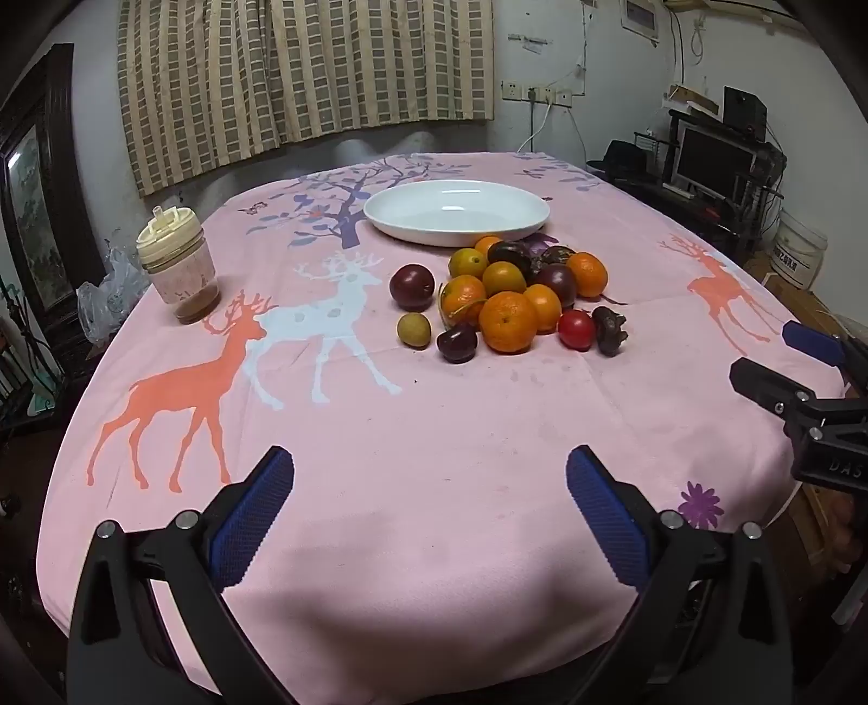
Scanning the image like a line of English text, which would you come to first, the yellow-green fruit seen at (414, 329) or the red tomato seen at (576, 331)?
The yellow-green fruit.

To line the red tomato seen at (576, 331) up horizontally with the yellow-green fruit seen at (414, 329) in the image, which way should it not slide, left or right?
Right.

Which side edge of the image is the plastic jar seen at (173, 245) close to, left or right?
Left.

If this photo were rotated 90 degrees clockwise, would the plastic jar end up nearer the top or bottom?
Top.

